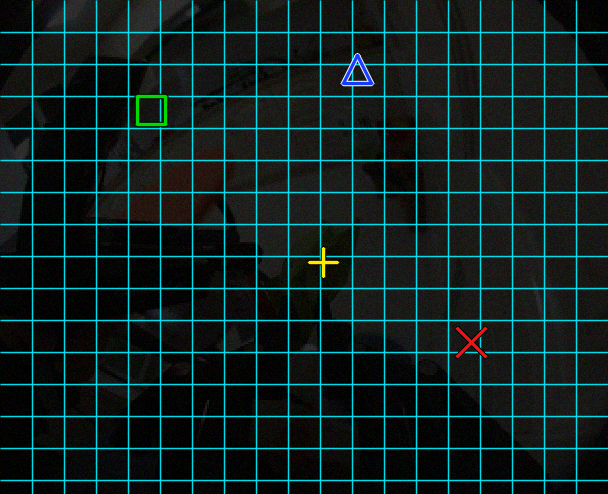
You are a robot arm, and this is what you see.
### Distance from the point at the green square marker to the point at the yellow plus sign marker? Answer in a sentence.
The distance is about 2836 mm.

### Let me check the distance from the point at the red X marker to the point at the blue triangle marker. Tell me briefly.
Looks like 1482 mm.

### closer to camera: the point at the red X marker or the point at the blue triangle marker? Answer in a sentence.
It looks like the point at the red X marker is nearer.

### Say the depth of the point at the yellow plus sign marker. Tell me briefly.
113 mm.

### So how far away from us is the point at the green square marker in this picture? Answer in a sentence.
The depth is 1873 mm.

